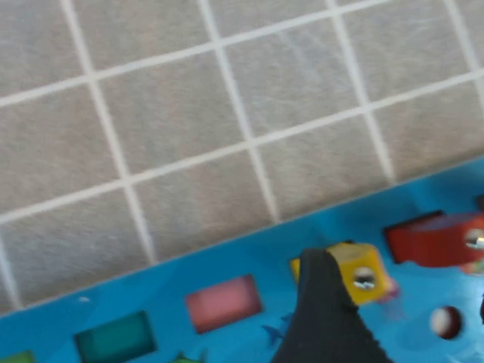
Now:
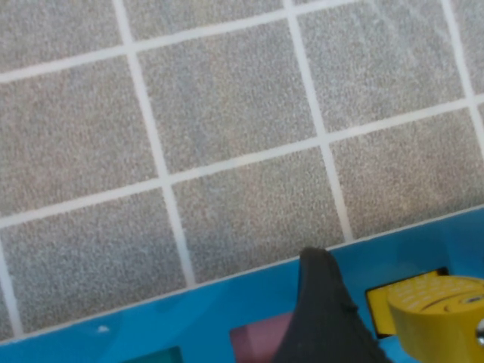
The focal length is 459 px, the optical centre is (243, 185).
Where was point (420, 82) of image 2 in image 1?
[323, 95]
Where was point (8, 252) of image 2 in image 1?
[5, 243]
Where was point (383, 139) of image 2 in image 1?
[298, 141]
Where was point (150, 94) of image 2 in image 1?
[110, 113]
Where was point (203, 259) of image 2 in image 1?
[161, 242]
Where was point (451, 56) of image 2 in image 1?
[347, 73]
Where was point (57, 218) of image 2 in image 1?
[41, 214]
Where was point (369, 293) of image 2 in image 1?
[291, 261]
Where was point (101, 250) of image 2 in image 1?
[79, 239]
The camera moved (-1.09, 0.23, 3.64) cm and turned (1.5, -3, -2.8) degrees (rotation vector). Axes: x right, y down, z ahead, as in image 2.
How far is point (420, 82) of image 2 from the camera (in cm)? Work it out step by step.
Same point in image 1: (323, 95)
Lens distortion: small
With the camera's turn undone = (323, 95) rotated by (-1.5, 3, 2.8) degrees = (352, 111)
Shift in x = 352 - 420 = -68 px
Pixels from centre = 352 - 243 = 109 px
Depth = (focal length * move right - pixels from centre * move ahead) / shift = (459 * (-1.09) - 109 * 3.64) / (-68) = (-500.31 - 396.76) / (-68) = -897.07 / (-68) = 13.2 cm
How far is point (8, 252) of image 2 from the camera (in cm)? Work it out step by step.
Same point in image 1: (5, 243)
Lens distortion: small
With the camera's turn undone = (5, 243) rotated by (-1.5, 3, 2.8) degrees = (31, 243)
Shift in x = 31 - 8 = 23 px
Pixels from centre = 31 - 243 = -212 px
Depth = (focal length * move right - pixels from centre * move ahead) / shift = (459 * (-1.09) - (-212) * 3.64) / 23 = (-500.31 - (-771.68)) / 23 = 271.37 / 23 = 11.8 cm
